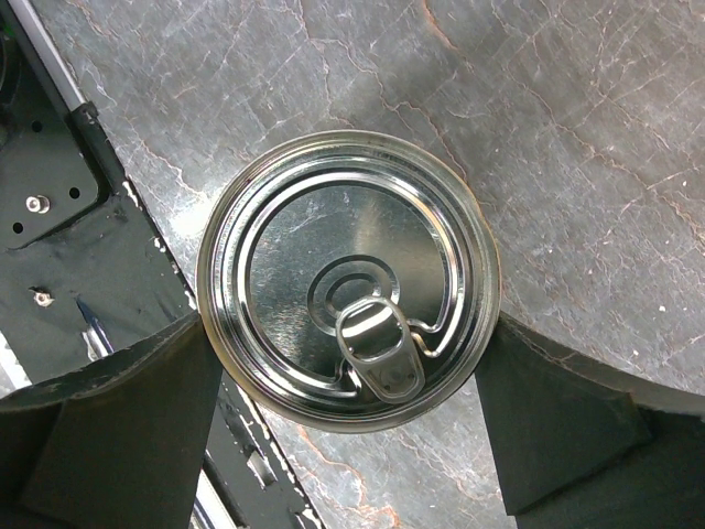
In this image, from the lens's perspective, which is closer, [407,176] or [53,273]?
[407,176]

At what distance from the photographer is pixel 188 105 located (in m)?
0.229

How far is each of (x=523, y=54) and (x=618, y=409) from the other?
196mm

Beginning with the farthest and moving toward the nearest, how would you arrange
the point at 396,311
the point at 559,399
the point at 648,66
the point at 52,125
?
the point at 52,125 → the point at 648,66 → the point at 396,311 → the point at 559,399

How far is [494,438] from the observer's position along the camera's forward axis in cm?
12.2

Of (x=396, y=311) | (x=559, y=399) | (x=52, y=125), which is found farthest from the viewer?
(x=52, y=125)

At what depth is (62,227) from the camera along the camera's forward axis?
24.0 centimetres

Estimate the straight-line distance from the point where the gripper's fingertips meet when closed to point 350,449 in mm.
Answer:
129

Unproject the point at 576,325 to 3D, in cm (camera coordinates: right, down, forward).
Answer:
(11.7, 3.1, 22.3)

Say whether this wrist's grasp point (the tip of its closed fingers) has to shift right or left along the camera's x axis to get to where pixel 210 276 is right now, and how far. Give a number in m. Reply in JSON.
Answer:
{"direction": "left", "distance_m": 0.039}

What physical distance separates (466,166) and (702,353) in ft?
0.505

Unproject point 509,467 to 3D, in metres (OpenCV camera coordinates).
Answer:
(0.041, 0.052, 0.111)

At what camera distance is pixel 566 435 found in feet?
0.267

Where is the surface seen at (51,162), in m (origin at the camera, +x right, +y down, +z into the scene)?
(-0.163, -0.056, 0.231)

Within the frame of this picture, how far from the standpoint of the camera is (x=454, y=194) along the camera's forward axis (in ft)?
0.397

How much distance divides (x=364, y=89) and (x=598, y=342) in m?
0.178

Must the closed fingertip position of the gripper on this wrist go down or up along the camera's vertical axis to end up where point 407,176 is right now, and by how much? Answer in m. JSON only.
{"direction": "up", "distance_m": 0.042}

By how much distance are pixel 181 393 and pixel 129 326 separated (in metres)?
0.164

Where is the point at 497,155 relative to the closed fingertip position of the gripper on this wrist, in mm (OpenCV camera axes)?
(75, -72, 67)

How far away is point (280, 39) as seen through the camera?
22.0cm

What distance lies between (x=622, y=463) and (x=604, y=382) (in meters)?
0.019

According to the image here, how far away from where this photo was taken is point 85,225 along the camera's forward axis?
24.2 centimetres

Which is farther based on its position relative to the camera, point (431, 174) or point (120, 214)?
point (120, 214)

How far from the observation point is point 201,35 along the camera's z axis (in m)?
0.224

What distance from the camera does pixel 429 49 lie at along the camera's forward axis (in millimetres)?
213

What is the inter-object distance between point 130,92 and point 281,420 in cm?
20.0
